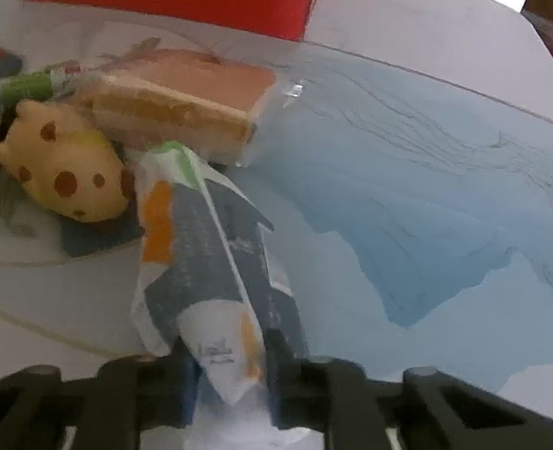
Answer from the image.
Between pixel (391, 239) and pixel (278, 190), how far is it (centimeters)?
Roughly 6.8 centimeters
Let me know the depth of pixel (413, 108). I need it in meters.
Roughly 0.333 meters
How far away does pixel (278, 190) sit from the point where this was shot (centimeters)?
Roughly 26.2 centimeters
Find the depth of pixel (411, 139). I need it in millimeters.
Roughly 310 millimeters
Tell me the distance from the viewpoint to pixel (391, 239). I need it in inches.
Roughly 10.0 inches
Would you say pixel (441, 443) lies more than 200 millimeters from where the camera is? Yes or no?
No
